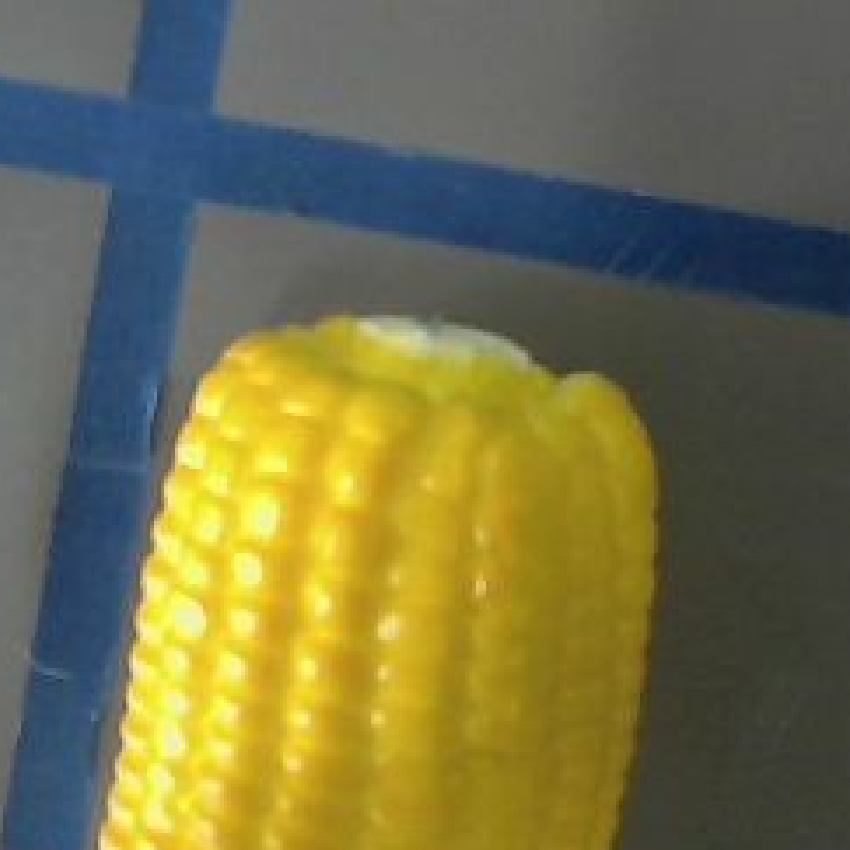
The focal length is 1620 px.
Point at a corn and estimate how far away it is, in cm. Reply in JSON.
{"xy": [386, 659], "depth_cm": 14.6}
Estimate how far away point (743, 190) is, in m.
0.185
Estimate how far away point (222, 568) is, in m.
0.152
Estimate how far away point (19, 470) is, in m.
0.187
